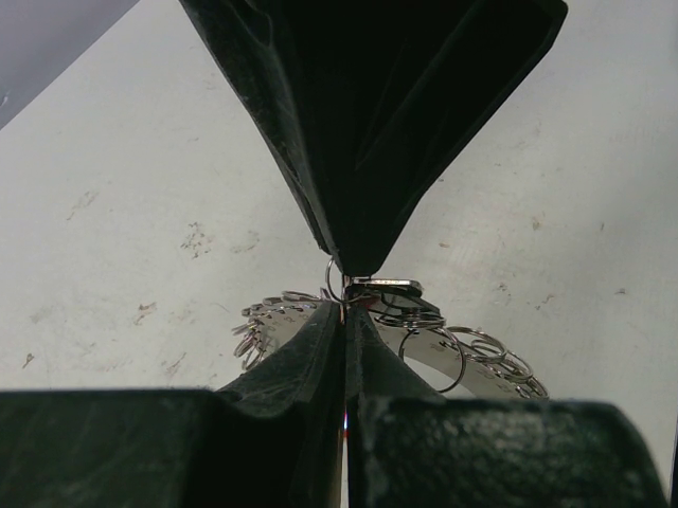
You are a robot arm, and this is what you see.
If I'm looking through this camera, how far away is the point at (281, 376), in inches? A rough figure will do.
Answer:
Close to 3 inches.
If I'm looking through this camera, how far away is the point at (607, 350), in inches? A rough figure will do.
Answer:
Close to 10 inches.
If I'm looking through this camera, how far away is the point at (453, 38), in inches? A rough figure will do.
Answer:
Close to 3 inches.
